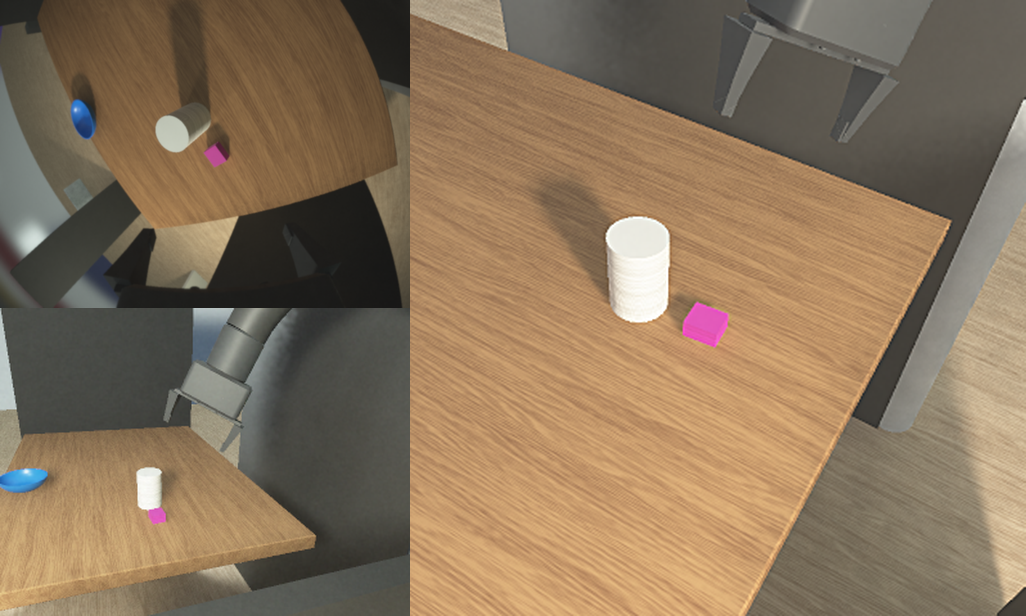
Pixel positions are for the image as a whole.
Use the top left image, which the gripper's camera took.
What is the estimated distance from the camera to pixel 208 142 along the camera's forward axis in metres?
0.310

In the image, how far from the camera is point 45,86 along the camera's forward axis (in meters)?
1.695

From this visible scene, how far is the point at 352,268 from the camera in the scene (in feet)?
1.093

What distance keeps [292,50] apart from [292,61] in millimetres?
14

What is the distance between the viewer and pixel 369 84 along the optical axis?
17.1 cm

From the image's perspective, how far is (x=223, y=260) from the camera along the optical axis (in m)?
0.670

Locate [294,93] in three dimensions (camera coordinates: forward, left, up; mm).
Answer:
(222, -117, 79)

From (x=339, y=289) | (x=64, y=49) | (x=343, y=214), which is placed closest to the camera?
(x=339, y=289)

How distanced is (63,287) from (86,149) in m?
1.373

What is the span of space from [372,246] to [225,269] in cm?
50.6

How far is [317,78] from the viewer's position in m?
0.201

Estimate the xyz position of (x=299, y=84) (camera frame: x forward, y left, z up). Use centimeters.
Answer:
(21.5, -12.1, 8.9)

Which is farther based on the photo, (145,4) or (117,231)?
(117,231)

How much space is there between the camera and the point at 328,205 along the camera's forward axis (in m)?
0.592

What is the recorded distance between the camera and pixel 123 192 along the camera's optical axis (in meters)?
1.654

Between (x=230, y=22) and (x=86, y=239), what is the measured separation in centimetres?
163.0

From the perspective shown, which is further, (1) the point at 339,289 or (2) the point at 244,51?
(1) the point at 339,289
